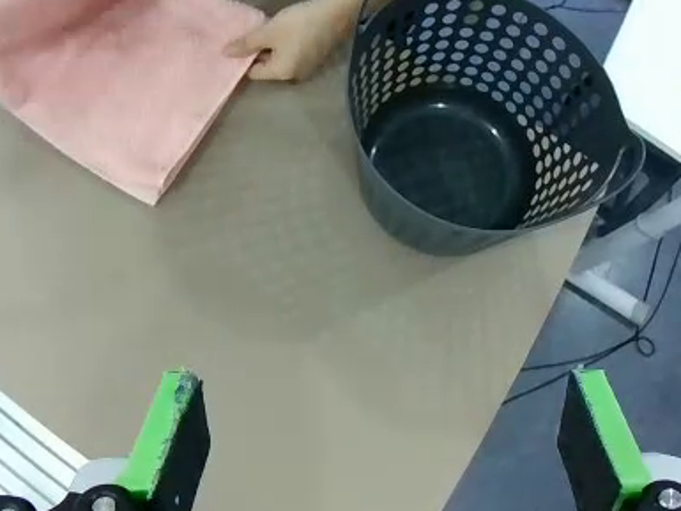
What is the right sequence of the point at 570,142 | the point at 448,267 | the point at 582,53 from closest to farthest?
the point at 582,53
the point at 570,142
the point at 448,267

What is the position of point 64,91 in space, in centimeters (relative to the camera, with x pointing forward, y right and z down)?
(68.1, -32.3, -18.8)

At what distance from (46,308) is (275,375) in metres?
0.265

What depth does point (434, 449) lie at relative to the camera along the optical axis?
653 mm

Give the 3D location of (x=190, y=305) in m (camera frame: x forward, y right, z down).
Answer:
(0.669, -0.160, 0.054)

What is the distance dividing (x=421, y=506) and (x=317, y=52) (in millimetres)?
505

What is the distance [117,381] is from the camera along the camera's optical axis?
647 mm

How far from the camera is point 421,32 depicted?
602mm

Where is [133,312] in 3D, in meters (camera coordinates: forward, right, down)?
(0.664, -0.223, 0.062)

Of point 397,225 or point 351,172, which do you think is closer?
point 397,225

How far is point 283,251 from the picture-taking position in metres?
0.688

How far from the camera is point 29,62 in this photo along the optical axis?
0.659m

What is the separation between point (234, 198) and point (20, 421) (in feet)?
1.392

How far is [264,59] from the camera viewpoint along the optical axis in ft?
2.333

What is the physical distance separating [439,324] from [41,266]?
0.447m

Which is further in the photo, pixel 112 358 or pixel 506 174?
pixel 506 174

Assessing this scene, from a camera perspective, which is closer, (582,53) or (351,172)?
(582,53)

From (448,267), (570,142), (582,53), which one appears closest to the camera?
(582,53)

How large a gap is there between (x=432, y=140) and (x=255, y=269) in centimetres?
24.9

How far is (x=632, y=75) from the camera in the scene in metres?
0.778

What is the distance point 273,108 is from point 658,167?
1.002 metres

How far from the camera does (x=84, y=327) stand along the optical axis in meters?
0.656

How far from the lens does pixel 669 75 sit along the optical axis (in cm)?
78.3
